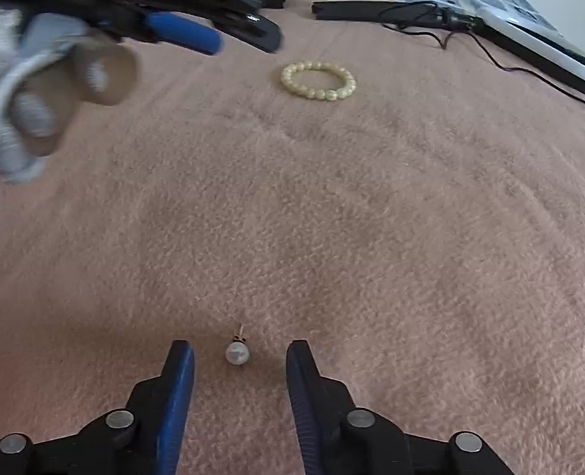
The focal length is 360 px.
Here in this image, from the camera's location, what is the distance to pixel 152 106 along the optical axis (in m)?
0.243

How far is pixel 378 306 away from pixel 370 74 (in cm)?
21.0

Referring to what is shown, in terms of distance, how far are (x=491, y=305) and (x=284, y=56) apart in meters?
0.259

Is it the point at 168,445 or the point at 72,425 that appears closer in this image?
the point at 168,445

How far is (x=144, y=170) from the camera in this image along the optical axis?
0.196 meters

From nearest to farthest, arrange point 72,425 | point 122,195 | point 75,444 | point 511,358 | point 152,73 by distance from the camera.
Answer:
1. point 75,444
2. point 72,425
3. point 511,358
4. point 122,195
5. point 152,73

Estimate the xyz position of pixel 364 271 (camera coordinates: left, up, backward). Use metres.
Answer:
(-0.031, -0.014, -0.156)

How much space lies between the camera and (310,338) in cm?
13.7

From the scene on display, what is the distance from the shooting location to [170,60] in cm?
30.0

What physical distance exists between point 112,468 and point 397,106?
10.18 inches

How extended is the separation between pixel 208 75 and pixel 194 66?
0.028 metres

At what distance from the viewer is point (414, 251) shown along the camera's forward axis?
16.3 cm

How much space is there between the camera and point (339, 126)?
0.729ft

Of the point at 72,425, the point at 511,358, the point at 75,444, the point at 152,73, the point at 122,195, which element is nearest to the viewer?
the point at 75,444

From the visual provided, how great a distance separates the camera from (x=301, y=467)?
10.6 cm

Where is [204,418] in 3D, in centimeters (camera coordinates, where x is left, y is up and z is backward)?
(3.0, -6.5, -11.6)

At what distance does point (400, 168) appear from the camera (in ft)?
0.650

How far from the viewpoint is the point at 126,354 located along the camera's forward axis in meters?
0.129

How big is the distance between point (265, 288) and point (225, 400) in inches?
1.95

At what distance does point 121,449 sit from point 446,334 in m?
0.126

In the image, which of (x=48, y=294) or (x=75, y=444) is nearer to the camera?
(x=75, y=444)

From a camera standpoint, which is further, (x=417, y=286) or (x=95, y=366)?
(x=417, y=286)

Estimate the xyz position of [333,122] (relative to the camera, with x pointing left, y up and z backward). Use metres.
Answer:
(-0.028, 0.074, -0.225)
